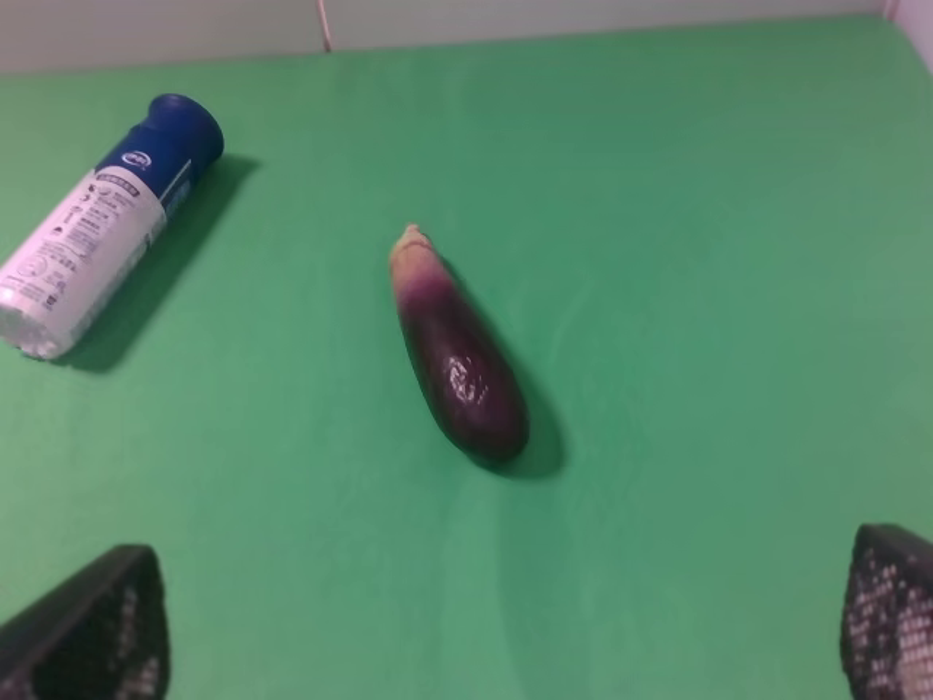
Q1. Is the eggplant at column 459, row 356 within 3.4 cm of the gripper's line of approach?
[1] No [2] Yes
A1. 1

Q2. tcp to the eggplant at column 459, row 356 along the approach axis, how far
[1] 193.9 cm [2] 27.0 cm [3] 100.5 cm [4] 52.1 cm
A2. 2

